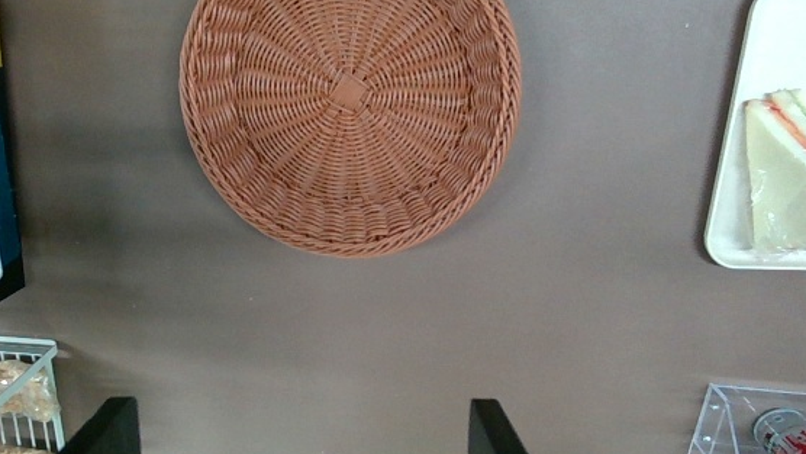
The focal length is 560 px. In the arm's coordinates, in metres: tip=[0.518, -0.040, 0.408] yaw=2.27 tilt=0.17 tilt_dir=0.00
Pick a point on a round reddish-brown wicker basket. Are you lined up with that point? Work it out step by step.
Round reddish-brown wicker basket: at (350, 81)
Going straight down, the gripper lands at: (379, 161)
Error right in the image: about -0.027 m
Error up in the image: about 0.075 m
Image right, in the arm's axes = (cos(yaw), sin(yaw)) = (cos(2.27), sin(2.27)) = (-0.644, 0.765)
Image up, in the arm's axes = (-sin(yaw), cos(yaw)) = (-0.765, -0.644)
Move = error right * image right + error up * image up = -0.027 * (-0.644, 0.765) + 0.075 * (-0.765, -0.644) = (-0.040, -0.069) m
New position = tip + move = (0.518, -0.040) + (-0.040, -0.069) = (0.478, -0.109) m
Length of the move = sqrt((-0.040)^2 + (-0.069)^2) = 0.080 m
Lined up (within 0.02 m)? 0.080 >= 0.02, so no
